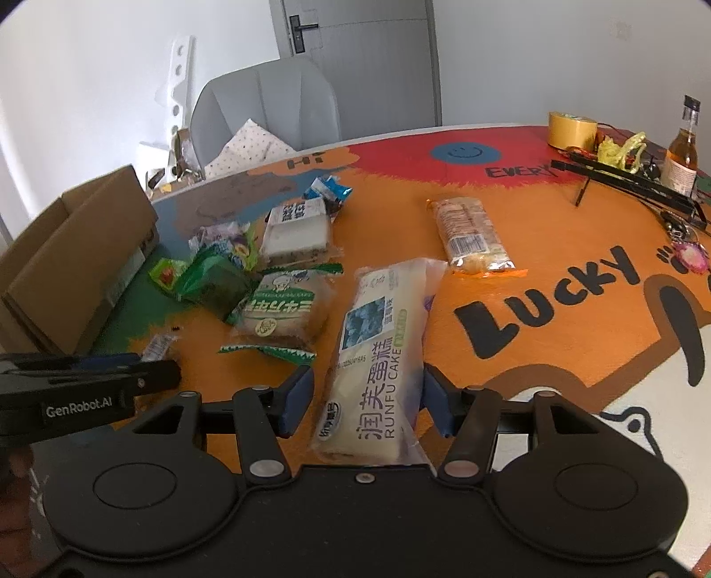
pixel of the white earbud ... not in this picture
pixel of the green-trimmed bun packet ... [276, 311]
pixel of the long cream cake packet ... [378, 355]
